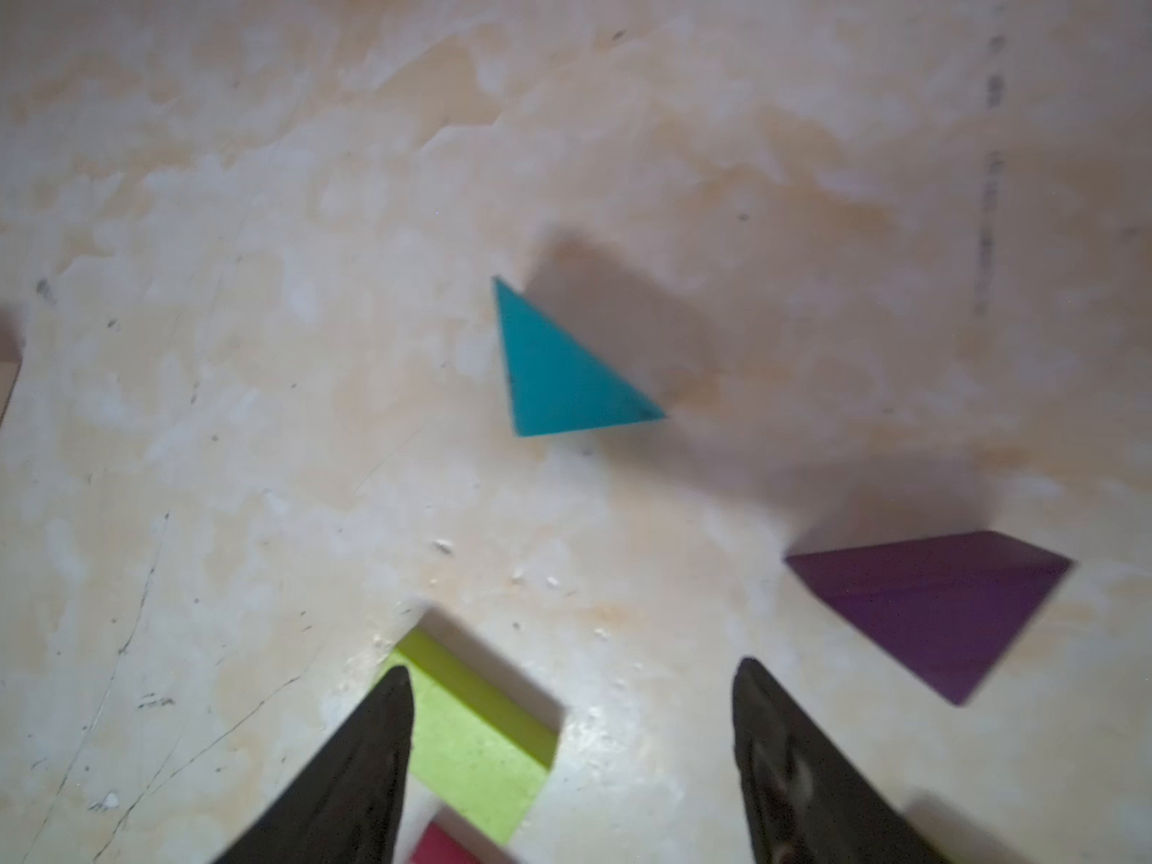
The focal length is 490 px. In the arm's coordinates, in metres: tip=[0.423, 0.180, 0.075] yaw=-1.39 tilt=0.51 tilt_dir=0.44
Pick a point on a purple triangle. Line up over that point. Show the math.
Purple triangle: at (930, 600)
Going straight down, the gripper lands at: (591, 600)
Offset right in the picture ≈ 0.085 m
Offset up in the picture ≈ 0.012 m
Picture right, in the arm's axes = (cos(yaw), sin(yaw)) = (cos(-1.39), sin(-1.39)) = (0.180, -0.984)
Picture up, in the arm's axes = (-sin(yaw), cos(yaw)) = (0.984, 0.180)
Move = offset right * picture right + offset up * picture up = 0.085 * (0.180, -0.984) + 0.012 * (0.984, 0.180) = (0.027, -0.081) m
Goal = tip + move = (0.423, 0.180) + (0.027, -0.081) = (0.450, 0.099) m
Length of the move = sqrt(0.027^2 + (-0.081)^2) = 0.085 m
Lined up before the move (within 0.02 m)? 0.085 >= 0.02, so no
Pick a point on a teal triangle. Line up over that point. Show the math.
Teal triangle: at (559, 373)
Going straight down, the gripper lands at: (591, 600)
Offset right in the picture ≈ -0.006 m
Offset up in the picture ≈ 0.064 m
Picture right, in the arm's axes = (cos(yaw), sin(yaw)) = (cos(-1.39), sin(-1.39)) = (0.180, -0.984)
Picture up, in the arm's axes = (-sin(yaw), cos(yaw)) = (0.984, 0.180)
Move = offset right * picture right + offset up * picture up = -0.006 * (0.180, -0.984) + 0.064 * (0.984, 0.180) = (0.062, 0.017) m
Goal = tip + move = (0.423, 0.180) + (0.062, 0.017) = (0.485, 0.197) m
Length of the move = sqrt(0.062^2 + 0.017^2) = 0.064 m
Lined up before the move (within 0.02 m)? 0.064 >= 0.02, so no
